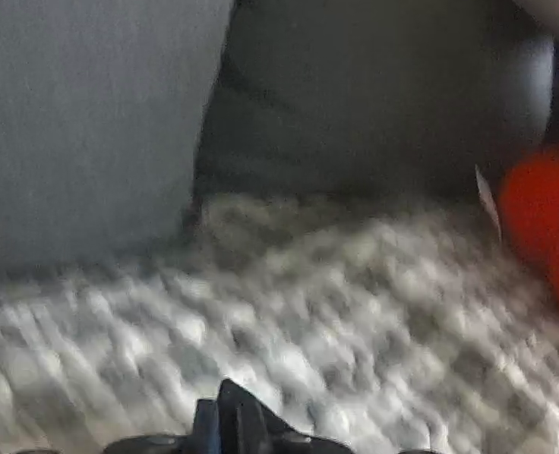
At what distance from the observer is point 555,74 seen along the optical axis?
0.563 m

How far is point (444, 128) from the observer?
43.9 centimetres

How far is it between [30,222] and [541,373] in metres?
0.282

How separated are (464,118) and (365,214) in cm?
13.7

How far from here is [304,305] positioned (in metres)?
0.270

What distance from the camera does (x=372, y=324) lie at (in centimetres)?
27.2

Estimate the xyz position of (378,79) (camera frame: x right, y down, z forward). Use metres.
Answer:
(0.069, -0.103, 0.382)

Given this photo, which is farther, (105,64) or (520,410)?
(520,410)

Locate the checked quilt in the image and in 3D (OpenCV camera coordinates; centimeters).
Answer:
(381, 296), at (5.3, 3.5, 28.9)

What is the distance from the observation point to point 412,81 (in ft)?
1.320

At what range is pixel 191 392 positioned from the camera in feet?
0.640

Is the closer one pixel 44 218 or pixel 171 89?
pixel 44 218

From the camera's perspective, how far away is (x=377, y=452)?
0.206m

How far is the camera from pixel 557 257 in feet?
1.317

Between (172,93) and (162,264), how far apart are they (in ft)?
0.268

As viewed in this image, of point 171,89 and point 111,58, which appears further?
point 171,89

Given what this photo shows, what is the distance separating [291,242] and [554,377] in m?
0.180

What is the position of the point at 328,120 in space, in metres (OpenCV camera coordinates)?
(0.033, -0.070, 0.371)
